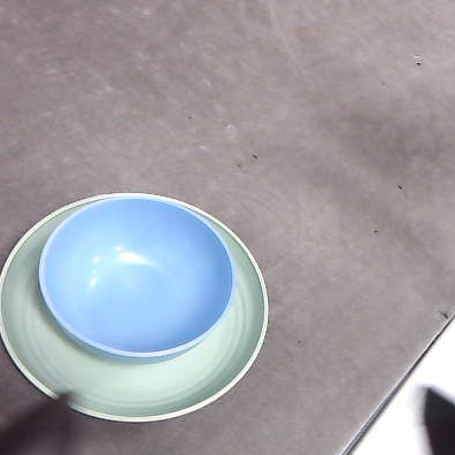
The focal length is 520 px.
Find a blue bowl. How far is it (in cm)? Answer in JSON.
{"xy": [137, 275], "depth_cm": 42.5}
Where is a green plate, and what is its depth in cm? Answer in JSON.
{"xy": [110, 387], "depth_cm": 36.8}
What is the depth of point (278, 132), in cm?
58.2
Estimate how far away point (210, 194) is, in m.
0.506
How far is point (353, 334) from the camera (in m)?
0.457
